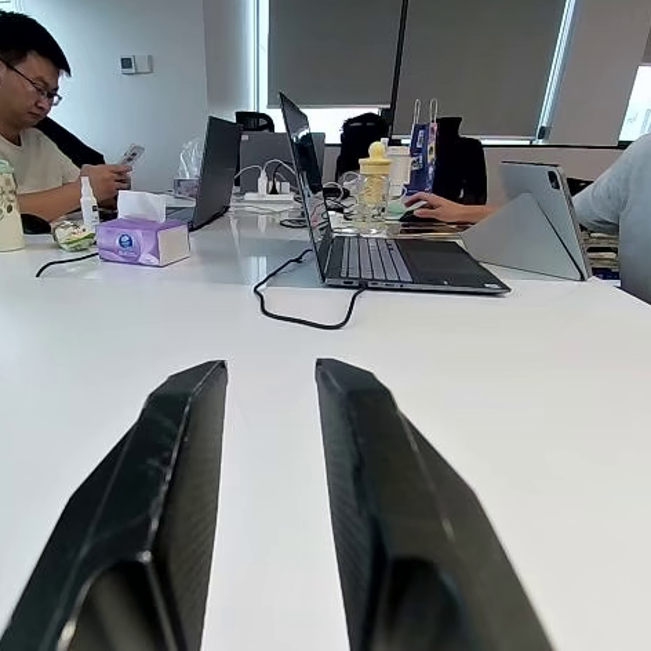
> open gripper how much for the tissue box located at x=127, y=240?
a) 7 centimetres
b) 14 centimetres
a
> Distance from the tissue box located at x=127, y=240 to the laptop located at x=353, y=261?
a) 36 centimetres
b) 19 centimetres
a
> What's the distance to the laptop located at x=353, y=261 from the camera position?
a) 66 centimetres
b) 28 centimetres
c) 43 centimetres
a
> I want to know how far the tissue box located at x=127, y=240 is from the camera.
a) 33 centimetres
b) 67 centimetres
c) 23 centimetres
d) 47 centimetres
b
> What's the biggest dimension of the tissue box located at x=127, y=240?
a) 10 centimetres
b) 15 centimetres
b
